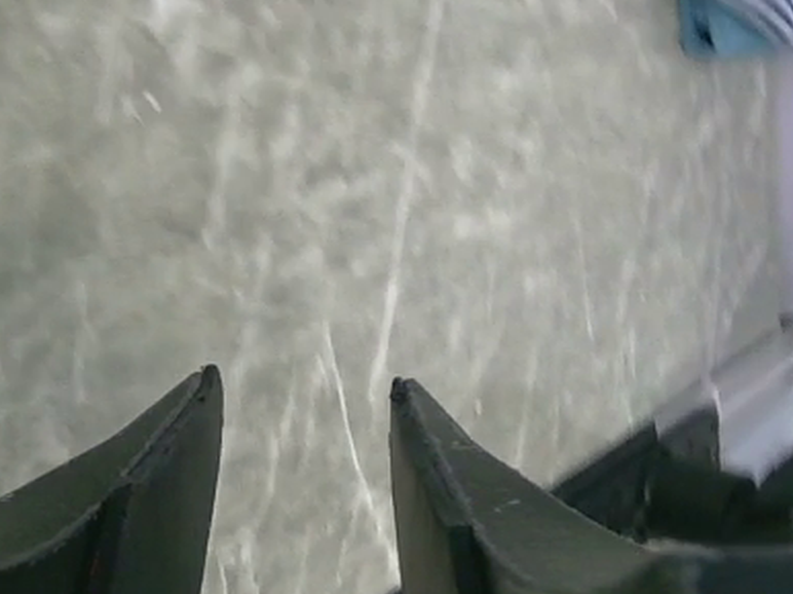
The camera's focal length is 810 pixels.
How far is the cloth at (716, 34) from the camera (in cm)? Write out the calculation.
Real size ≈ 3.7 cm
Edges: (701, 59), (732, 11)
Size in the image = √((732 - 701)² + (59 - 11)²) = 57 px
Depth = focal length × real size / size in the image = 810 × 3.7 / 57 = 52.6 cm
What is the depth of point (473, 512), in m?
0.085
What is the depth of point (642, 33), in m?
0.526
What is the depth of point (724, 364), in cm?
65.1
